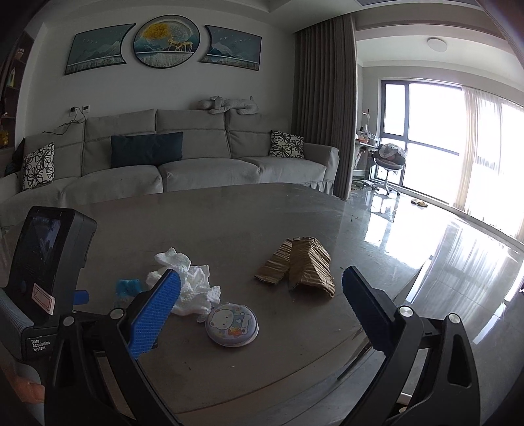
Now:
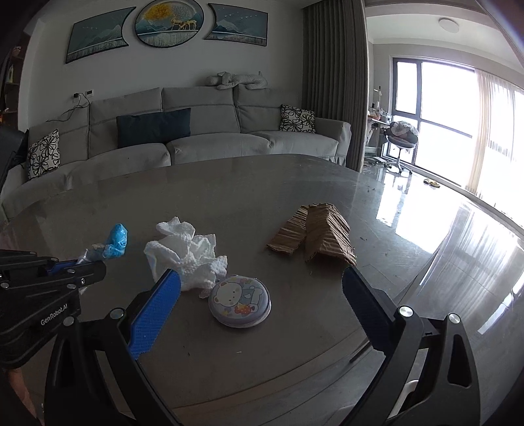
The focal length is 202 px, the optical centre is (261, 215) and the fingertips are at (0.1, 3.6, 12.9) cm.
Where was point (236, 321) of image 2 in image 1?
[229, 342]
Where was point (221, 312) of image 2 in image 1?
[216, 334]
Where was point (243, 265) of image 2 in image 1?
[234, 294]
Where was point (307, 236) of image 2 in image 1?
[290, 268]
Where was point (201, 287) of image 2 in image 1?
[198, 313]
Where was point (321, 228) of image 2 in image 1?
[303, 261]
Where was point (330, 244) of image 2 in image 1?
[311, 275]
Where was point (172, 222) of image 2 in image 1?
[168, 253]
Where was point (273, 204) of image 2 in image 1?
[261, 236]
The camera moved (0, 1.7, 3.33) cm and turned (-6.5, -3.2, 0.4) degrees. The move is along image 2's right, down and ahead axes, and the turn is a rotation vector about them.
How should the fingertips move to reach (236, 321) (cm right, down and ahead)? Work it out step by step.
Same point in image 1: (229, 342)
Lens distortion: too large to triangulate
Estimated depth ≈ 15.3 cm
Right of the camera ≈ -2.1 cm
Down from the camera ≈ 9.0 cm
Offset = (right, down, depth) − fingertips = (-2.1, 9.0, 15.3) − (0.1, 3.6, 12.9) = (-2.2, 5.4, 2.4) cm
Is that point where the fingertips would close? no
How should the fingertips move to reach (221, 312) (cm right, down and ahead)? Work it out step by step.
Same point in image 1: (216, 334)
Lens distortion: too large to triangulate
Estimated depth ≈ 15.8 cm
Right of the camera ≈ -3.5 cm
Down from the camera ≈ 8.3 cm
Offset = (right, down, depth) − fingertips = (-3.5, 8.3, 15.8) − (0.1, 3.6, 12.9) = (-3.6, 4.7, 2.9) cm
Is that point where the fingertips would close? no
